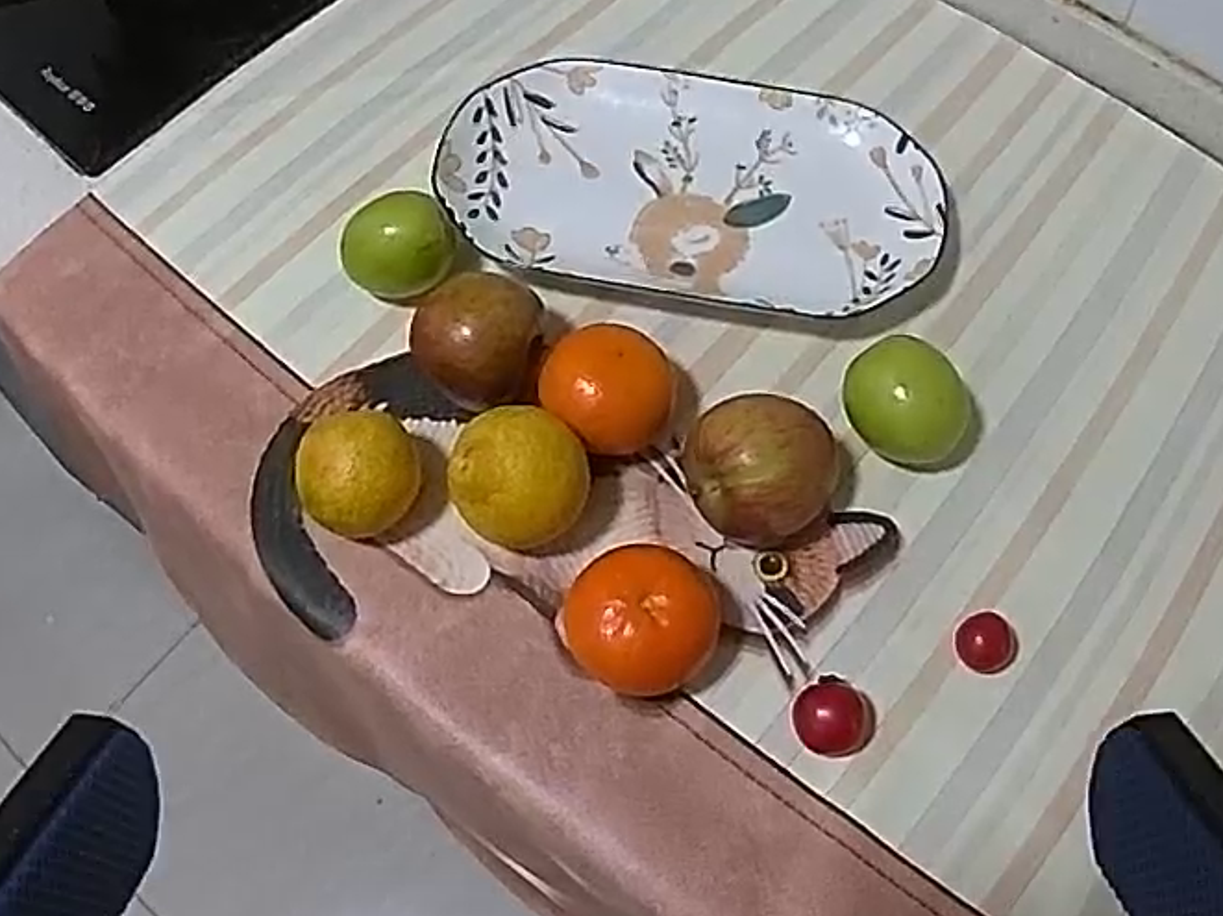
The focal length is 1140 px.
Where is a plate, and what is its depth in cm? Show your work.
Position in the image: (911, 189)
Opposite edges: (436, 149), (949, 231)
Span in pixels = sqrt((949 - 436)**2 + (231 - 149)**2) = 520 px
Physical span ~ 28.7 cm
Distance = focal length * physical span / span in pixels = 1140 * 28.7 / 520 = 62.9 cm
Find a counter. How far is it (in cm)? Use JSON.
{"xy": [1170, 319], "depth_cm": 59.4}
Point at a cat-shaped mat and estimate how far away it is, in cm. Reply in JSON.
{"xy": [800, 569], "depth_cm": 52.1}
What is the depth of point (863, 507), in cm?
53.7
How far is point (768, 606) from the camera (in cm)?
51.1
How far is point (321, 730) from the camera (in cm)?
66.5
